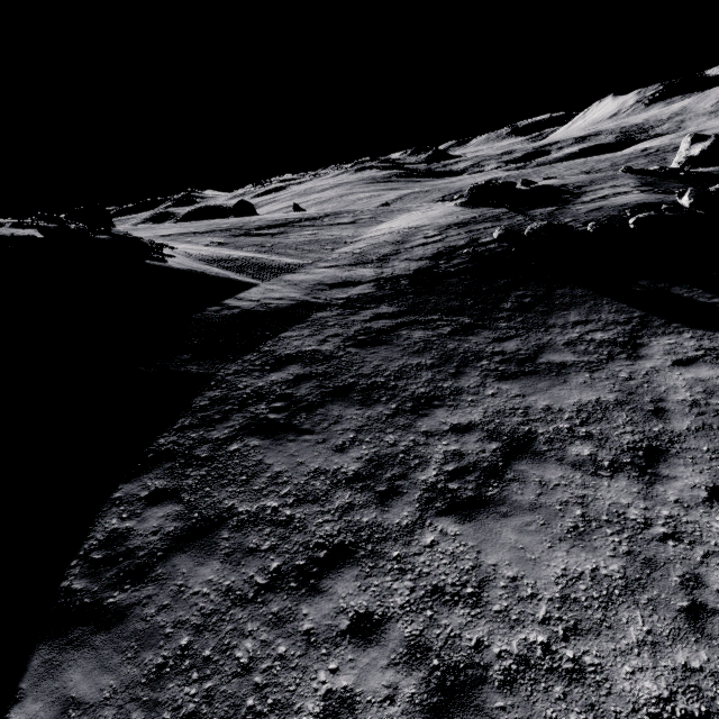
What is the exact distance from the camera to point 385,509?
602 centimetres

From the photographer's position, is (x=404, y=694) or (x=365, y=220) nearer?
(x=404, y=694)

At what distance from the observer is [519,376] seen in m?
8.88

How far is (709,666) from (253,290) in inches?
594

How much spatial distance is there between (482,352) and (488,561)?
605 cm

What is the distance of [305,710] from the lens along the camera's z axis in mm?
3920

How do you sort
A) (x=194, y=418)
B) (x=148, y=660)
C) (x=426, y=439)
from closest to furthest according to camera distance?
(x=148, y=660), (x=426, y=439), (x=194, y=418)

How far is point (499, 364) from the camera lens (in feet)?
31.0

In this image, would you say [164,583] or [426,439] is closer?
[164,583]

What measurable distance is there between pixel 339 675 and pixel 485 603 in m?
1.99

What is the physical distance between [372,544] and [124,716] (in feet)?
11.1

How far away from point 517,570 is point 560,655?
98 cm

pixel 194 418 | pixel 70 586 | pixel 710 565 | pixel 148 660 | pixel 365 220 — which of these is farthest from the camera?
pixel 365 220

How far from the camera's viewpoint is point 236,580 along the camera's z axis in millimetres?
5105

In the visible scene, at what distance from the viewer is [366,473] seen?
6668 millimetres

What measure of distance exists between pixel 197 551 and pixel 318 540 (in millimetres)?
1846

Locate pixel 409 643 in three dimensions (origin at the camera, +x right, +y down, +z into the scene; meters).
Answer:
(0.61, 3.44, 4.36)

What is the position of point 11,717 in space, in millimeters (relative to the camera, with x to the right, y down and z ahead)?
(-3852, 3964, 3982)

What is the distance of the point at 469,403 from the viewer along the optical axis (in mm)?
8211

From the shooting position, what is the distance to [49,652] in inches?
176

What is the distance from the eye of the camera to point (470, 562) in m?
5.13

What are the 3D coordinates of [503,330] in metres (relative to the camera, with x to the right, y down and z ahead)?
(4.41, -0.88, 10.99)
